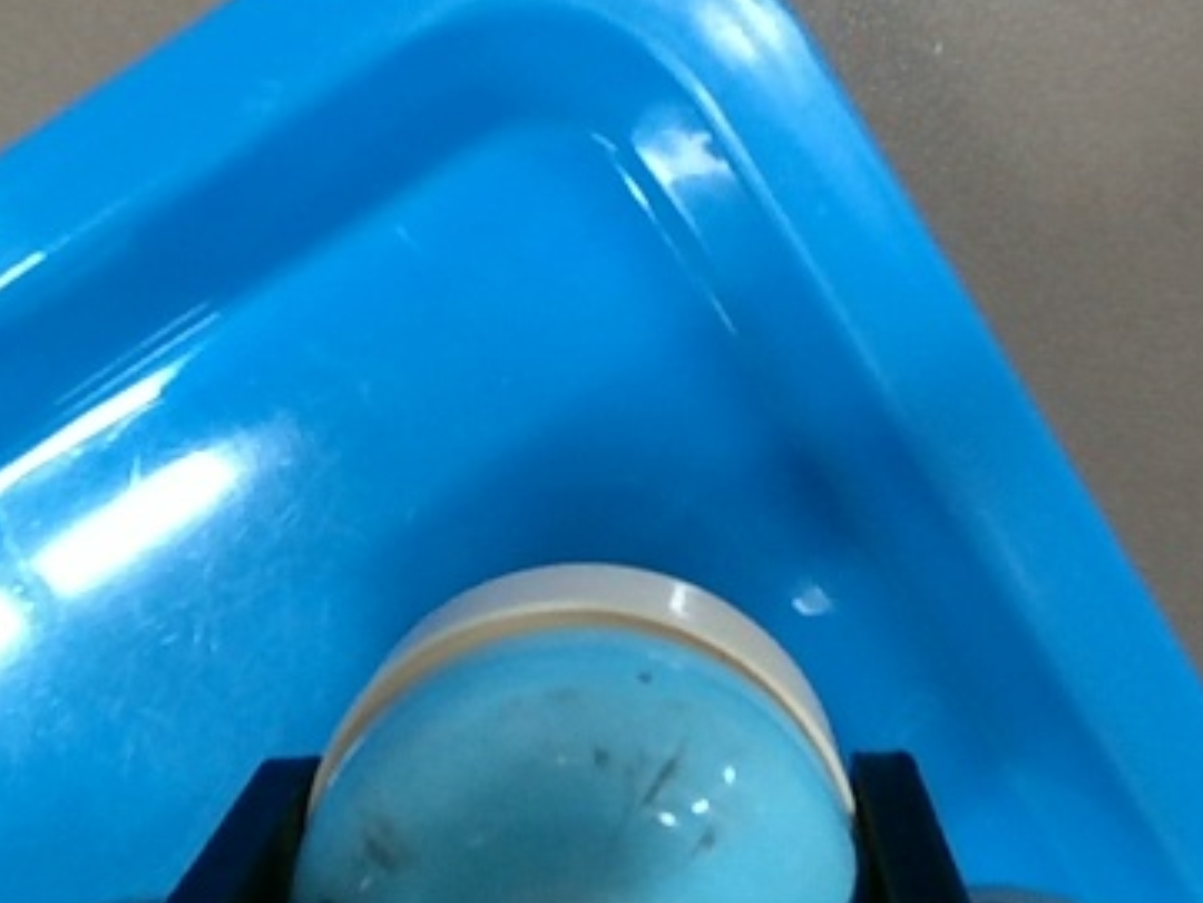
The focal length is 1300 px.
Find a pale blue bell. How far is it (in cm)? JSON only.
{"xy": [579, 864], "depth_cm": 11.4}
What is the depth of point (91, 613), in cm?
17.0
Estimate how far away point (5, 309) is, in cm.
13.8
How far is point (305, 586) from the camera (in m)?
0.17
